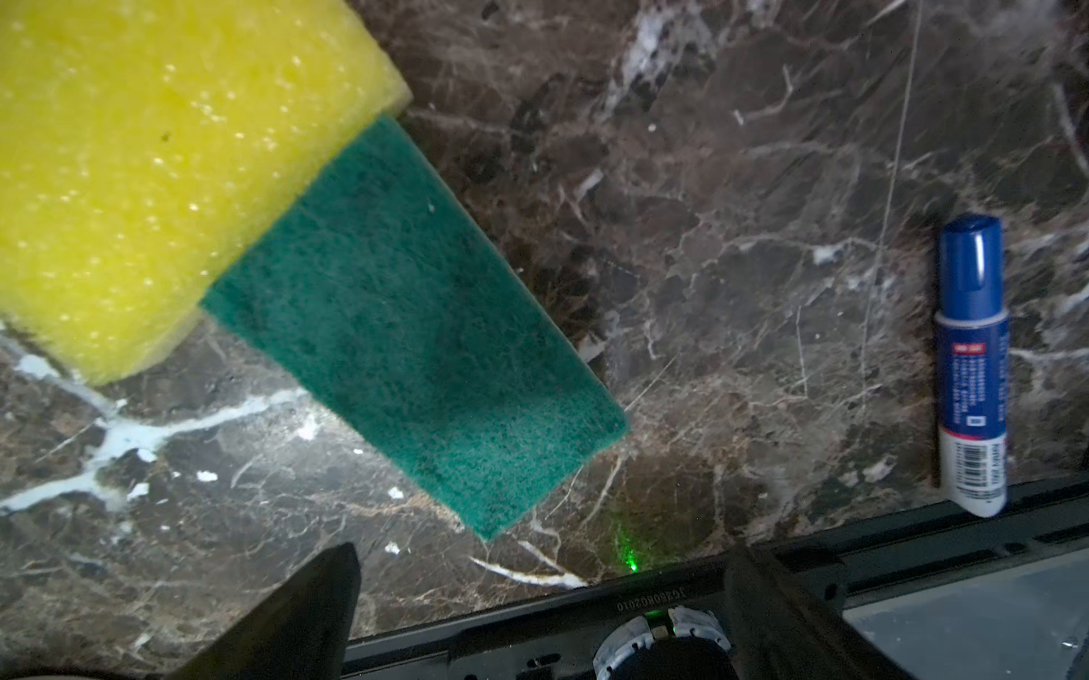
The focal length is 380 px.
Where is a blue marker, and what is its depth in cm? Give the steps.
Position in the image: (971, 364)
Edge pixels: (972, 213), (972, 513)
Span in the image = 513 - 213 = 300 px
Physical span ≈ 12.4 cm
Distance = focal length · physical span / span in the image = 380 · 12.4 / 300 = 15.7 cm
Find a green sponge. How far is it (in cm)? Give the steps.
Position in the image: (412, 318)
Edge pixels: (292, 206), (552, 488)
Span in the image = √((552 - 292)² + (488 - 206)²) = 384 px
Physical span ≈ 11.4 cm
Distance = focal length · physical span / span in the image = 380 · 11.4 / 384 = 11.3 cm
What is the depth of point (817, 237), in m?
0.139
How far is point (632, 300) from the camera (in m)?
0.139
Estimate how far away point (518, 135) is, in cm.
11.8
